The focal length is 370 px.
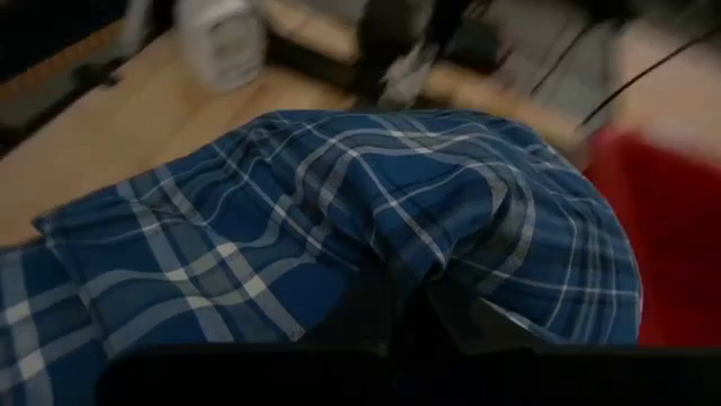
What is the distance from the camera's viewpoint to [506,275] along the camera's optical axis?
0.106 m

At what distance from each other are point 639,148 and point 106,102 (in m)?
0.690

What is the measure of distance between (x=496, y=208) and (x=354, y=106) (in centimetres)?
55.8

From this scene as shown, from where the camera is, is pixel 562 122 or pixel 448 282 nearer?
pixel 448 282

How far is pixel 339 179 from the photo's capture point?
0.116m

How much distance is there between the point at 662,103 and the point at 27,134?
1165 millimetres

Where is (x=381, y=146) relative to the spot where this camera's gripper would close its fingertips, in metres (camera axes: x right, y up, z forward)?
(-0.005, 0.038, 0.013)

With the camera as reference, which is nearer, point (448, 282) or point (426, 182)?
point (448, 282)

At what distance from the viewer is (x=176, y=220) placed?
14.0 centimetres

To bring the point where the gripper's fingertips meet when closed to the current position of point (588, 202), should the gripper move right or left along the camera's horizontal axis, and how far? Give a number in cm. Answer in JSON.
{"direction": "right", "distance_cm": 6.9}

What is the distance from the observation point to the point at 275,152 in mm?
137

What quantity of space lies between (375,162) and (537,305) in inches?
2.51

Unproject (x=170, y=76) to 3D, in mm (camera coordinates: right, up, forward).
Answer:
(-314, 210, 593)

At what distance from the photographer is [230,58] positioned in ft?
1.732

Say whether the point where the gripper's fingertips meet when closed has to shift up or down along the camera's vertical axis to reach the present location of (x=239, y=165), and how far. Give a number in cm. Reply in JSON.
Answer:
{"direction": "up", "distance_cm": 3.4}

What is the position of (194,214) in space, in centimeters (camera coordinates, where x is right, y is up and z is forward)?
(-6.5, -0.4, 14.1)

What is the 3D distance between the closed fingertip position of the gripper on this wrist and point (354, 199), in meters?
0.024

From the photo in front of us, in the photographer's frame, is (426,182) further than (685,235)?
No

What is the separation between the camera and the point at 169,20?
1.983ft

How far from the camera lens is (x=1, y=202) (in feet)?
1.411

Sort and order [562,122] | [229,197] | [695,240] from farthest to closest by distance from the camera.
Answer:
[562,122]
[695,240]
[229,197]

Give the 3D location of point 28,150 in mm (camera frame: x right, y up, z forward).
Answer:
(-436, 71, 472)

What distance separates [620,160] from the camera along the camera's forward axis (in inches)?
14.73

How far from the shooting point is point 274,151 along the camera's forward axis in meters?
0.137

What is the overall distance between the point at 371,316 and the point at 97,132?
1.939 ft

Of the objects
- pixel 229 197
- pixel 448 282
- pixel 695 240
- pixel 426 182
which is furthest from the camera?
pixel 695 240

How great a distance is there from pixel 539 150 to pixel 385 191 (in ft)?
0.234
